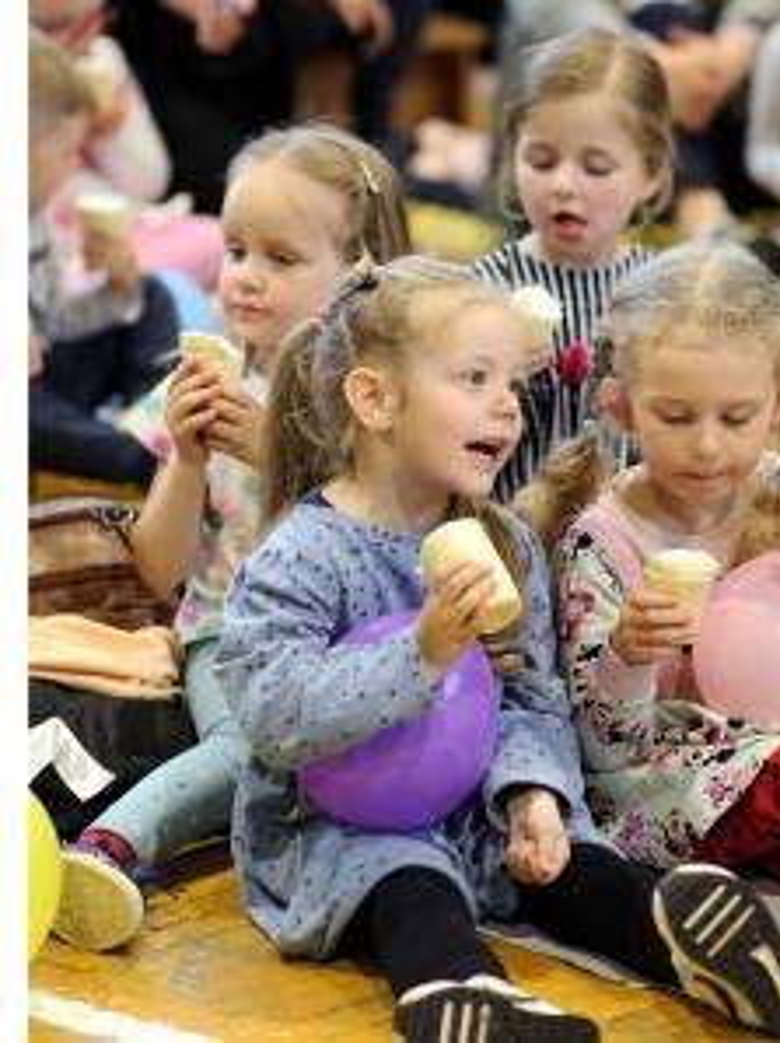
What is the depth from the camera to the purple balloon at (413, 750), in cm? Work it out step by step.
Edges: (411, 614), (342, 825)
Actual size parallel to the image plane ≈ 23.7 cm
Size in the image = sqrt((411 - 342)^2 + (825 - 614)^2) = 222 px
Focal length ≈ 5460 px
Distance = focal length * actual size / size in the image = 5460 * 23.7 / 222 = 582.9 cm
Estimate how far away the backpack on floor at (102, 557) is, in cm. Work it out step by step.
Edges: (28, 598), (176, 598)
Actual size parallel to the image plane ≈ 19.3 cm
Size in the image = 176 - 28 = 148 px
Distance = focal length * actual size / size in the image = 5460 * 19.3 / 148 = 712.0 cm
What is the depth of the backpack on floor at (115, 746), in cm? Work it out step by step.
Edges: (28, 724), (194, 724)
Actual size parallel to the image plane ≈ 20.0 cm
Size in the image = 194 - 28 = 166 px
Distance = focal length * actual size / size in the image = 5460 * 20.0 / 166 = 657.8 cm
